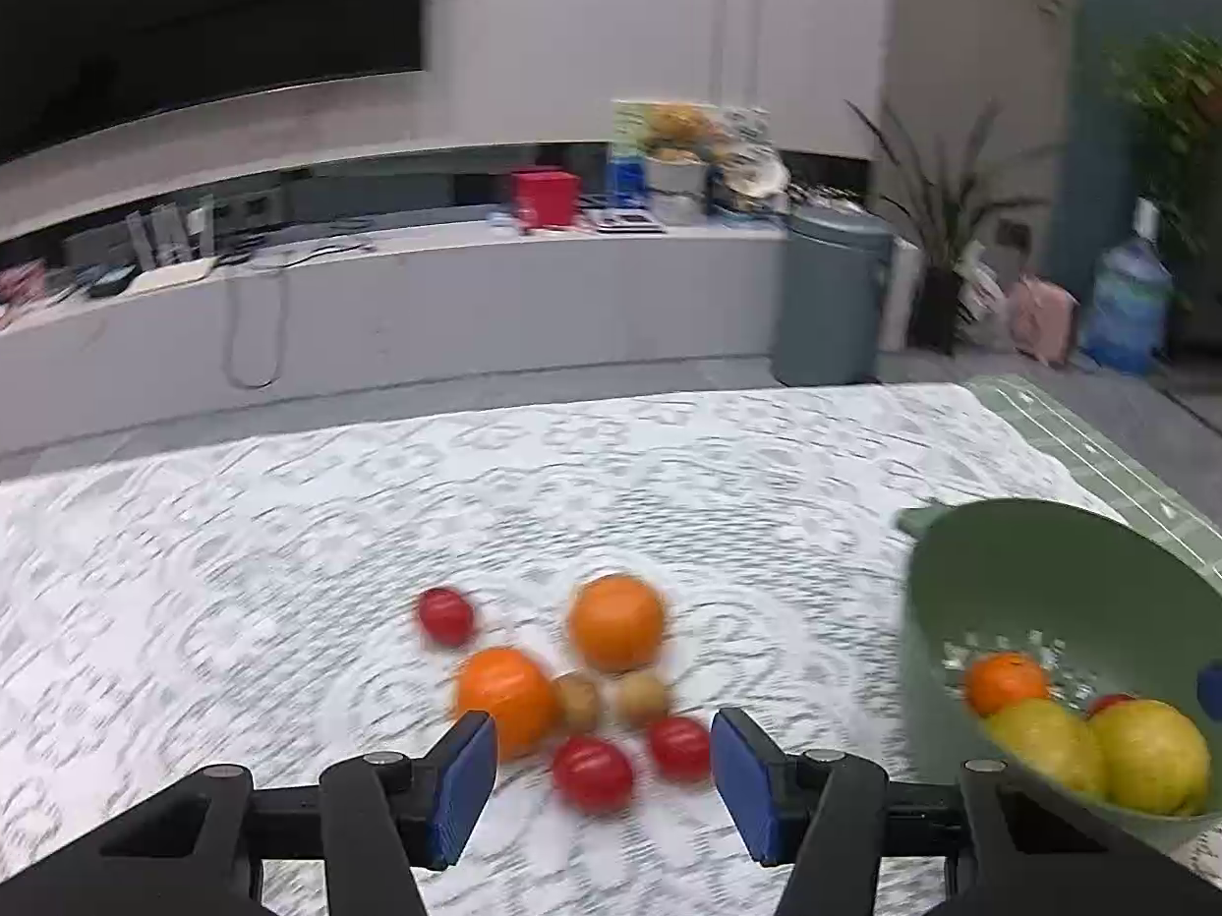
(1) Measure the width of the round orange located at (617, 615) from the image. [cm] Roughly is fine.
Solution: 4 centimetres
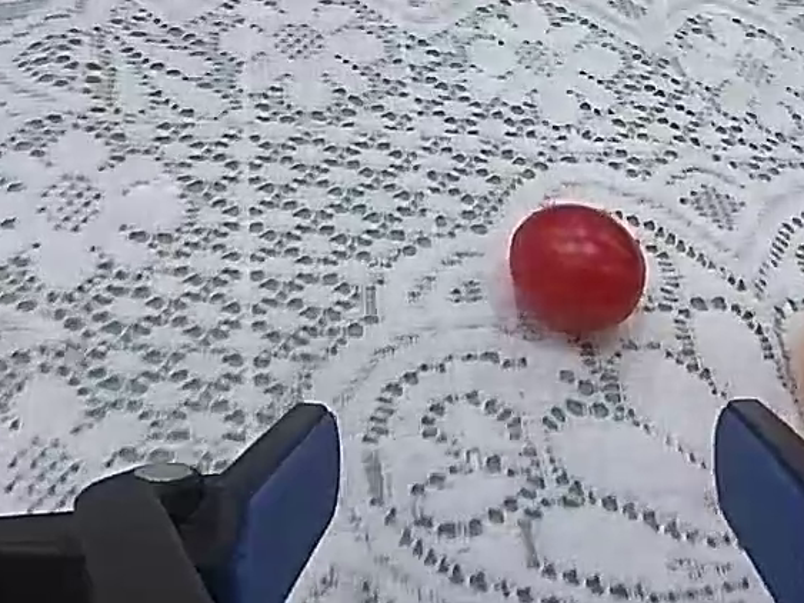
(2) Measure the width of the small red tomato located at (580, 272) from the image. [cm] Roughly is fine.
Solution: 3 centimetres
